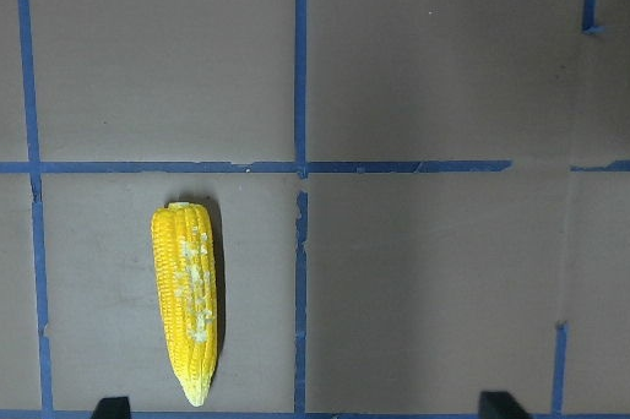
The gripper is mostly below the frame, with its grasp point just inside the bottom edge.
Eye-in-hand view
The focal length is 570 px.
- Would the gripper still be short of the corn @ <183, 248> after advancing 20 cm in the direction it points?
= yes
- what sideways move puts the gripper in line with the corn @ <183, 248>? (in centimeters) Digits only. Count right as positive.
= -7.5
